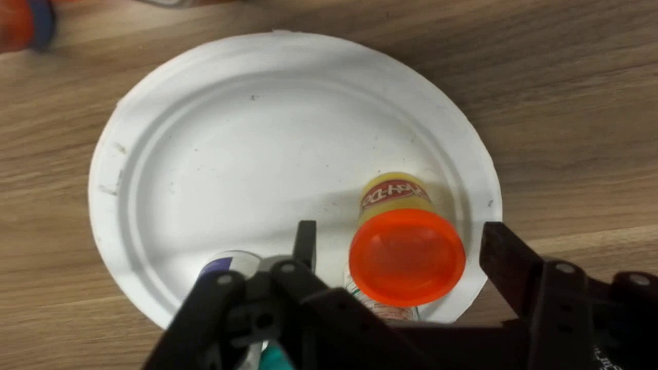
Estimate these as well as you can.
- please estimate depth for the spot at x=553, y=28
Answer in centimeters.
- Somewhere near 16.9 centimeters.
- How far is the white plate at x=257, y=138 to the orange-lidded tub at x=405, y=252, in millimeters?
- Roughly 94 millimeters.
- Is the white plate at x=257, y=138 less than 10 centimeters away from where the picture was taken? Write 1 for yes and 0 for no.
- 0
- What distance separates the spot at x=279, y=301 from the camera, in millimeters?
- It's about 110 millimeters away.
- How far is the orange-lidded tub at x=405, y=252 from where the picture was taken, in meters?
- Somewhere near 0.163 meters.
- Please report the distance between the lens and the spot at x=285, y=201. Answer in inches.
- Roughly 8.4 inches from the viewpoint.
